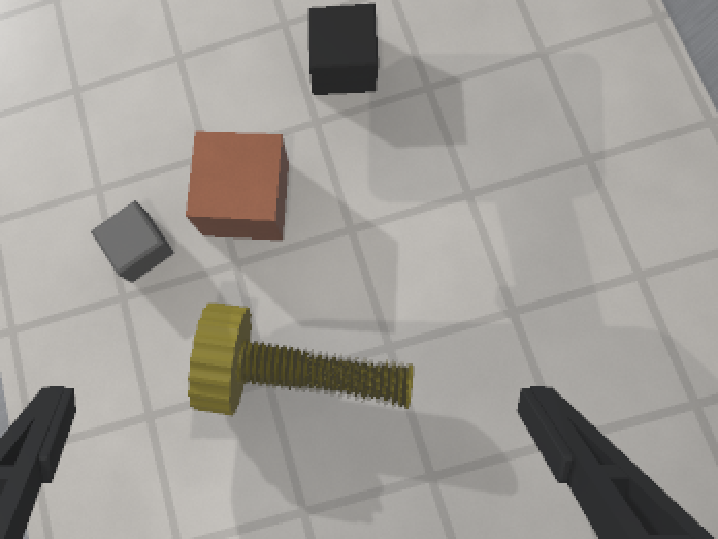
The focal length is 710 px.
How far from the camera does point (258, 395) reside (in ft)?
0.89

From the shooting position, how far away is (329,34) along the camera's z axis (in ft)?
0.88

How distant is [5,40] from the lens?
0.29 m

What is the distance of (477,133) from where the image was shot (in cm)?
29.0

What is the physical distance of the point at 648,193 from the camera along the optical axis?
0.940 ft

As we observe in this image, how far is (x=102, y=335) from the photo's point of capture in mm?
272

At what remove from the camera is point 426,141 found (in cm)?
28.9
